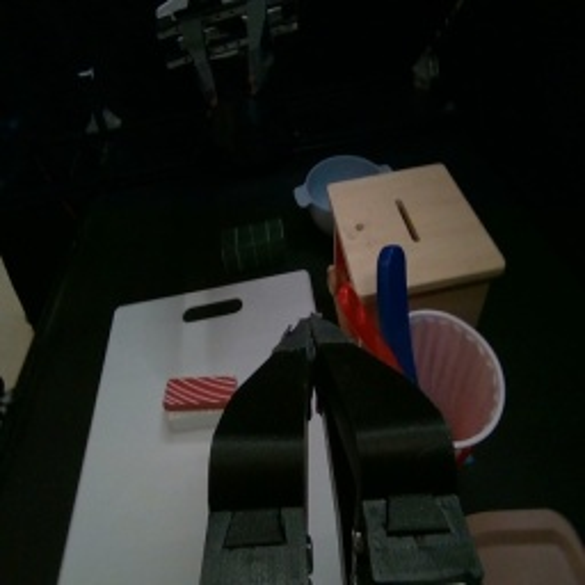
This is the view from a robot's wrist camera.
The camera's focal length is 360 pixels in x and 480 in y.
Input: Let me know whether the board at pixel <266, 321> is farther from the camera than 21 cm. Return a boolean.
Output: true
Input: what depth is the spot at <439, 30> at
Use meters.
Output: about 0.802 m
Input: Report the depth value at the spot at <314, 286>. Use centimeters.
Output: about 51.1 cm
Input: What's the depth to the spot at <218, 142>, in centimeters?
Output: about 69.0 cm
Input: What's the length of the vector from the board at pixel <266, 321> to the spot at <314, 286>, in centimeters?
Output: about 8.0 cm
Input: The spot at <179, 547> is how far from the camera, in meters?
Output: about 0.327 m
